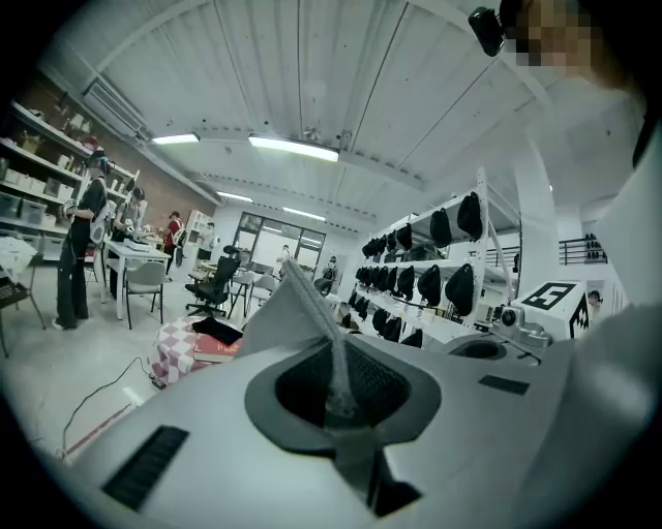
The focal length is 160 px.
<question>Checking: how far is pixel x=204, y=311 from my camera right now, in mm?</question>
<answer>around 1801 millimeters</answer>
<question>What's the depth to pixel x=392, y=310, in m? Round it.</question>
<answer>around 1.21 meters</answer>
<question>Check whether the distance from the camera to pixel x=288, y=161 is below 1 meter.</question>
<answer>no</answer>
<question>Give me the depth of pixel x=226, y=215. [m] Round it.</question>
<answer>around 3.84 meters</answer>
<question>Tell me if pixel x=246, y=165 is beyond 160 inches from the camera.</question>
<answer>no</answer>
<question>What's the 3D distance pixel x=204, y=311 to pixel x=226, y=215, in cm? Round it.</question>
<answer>around 309 centimeters</answer>
